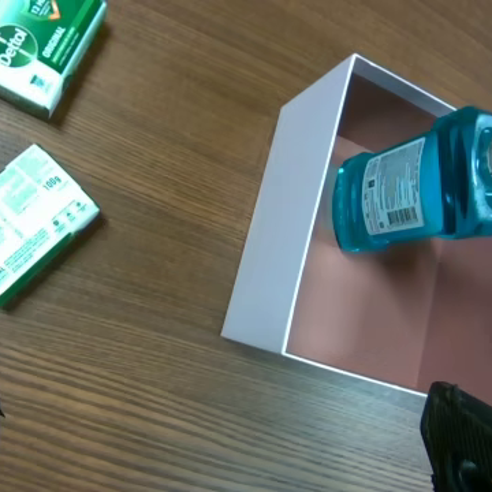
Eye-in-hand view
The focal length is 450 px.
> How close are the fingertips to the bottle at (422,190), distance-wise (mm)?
230
